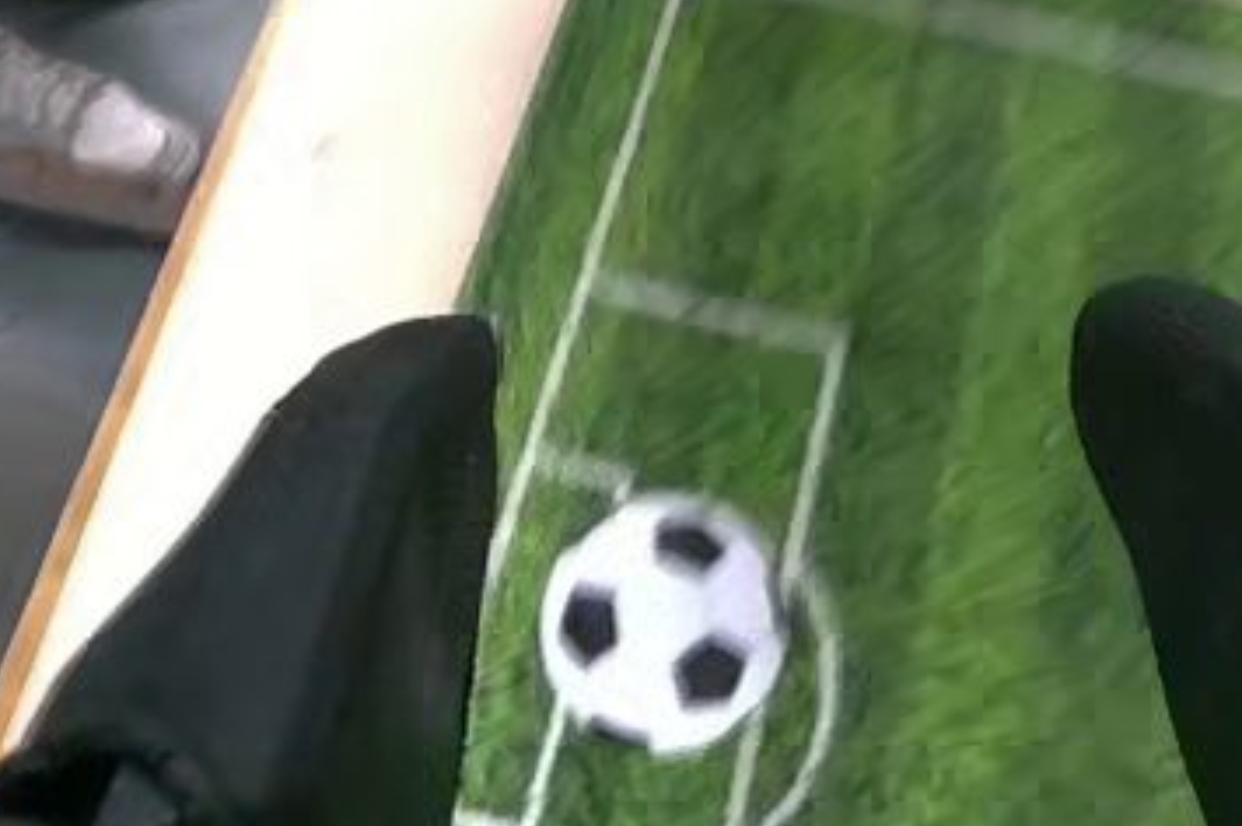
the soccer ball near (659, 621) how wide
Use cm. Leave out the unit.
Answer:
2.4
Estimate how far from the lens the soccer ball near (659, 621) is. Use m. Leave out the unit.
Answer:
0.139
